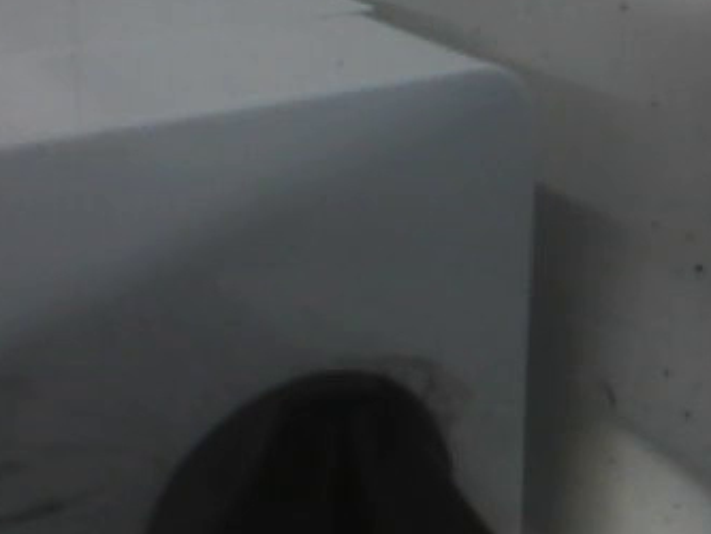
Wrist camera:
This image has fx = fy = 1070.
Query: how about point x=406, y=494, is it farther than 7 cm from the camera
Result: Yes
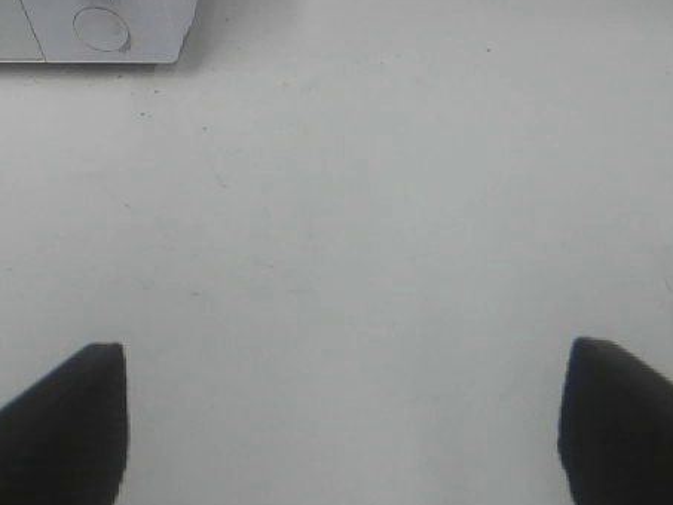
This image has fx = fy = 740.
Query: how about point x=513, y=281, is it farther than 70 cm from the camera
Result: No
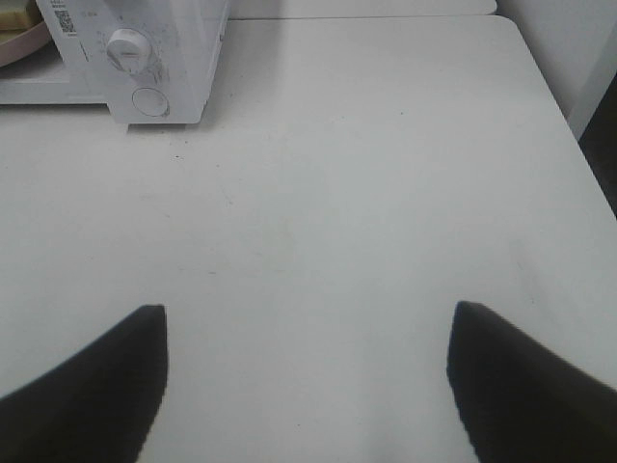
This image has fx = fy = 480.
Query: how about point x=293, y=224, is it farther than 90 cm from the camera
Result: No
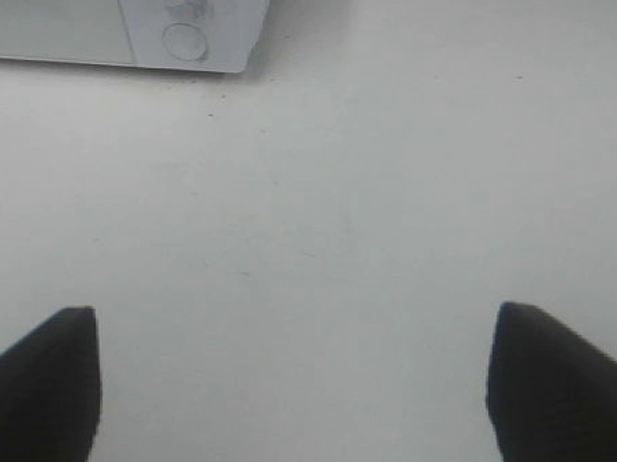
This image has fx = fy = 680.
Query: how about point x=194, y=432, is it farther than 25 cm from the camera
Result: Yes
